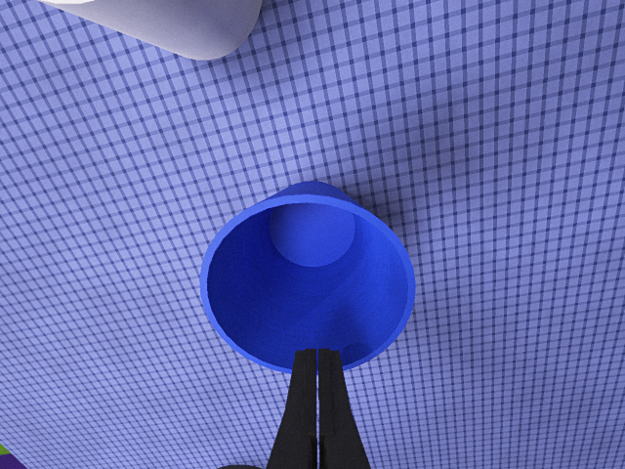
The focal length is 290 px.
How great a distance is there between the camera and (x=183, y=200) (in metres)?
0.19

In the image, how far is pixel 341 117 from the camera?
16.4 cm

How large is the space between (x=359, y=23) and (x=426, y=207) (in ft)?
0.36

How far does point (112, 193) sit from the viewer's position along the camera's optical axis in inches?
7.34

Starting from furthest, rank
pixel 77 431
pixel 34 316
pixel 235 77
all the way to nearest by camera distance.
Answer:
pixel 77 431 → pixel 34 316 → pixel 235 77

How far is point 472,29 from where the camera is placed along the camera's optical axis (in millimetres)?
146

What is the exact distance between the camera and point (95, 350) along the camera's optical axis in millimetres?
243

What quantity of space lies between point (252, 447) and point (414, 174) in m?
0.30

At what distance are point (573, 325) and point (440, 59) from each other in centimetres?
22.0

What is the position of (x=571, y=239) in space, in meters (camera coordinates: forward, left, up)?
(0.190, -0.173, -0.004)

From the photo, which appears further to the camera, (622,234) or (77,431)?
(77,431)

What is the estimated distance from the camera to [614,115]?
0.16 meters

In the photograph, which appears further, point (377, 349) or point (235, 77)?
point (235, 77)

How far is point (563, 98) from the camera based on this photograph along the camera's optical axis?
6.18 inches

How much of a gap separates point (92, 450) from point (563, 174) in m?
0.48

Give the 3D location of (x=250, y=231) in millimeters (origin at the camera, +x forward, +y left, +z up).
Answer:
(153, 33, 2)

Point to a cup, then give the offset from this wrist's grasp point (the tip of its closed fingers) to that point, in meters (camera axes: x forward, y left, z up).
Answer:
[307, 278], offset (0.067, 0.006, 0.027)

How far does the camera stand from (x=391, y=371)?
0.24 meters
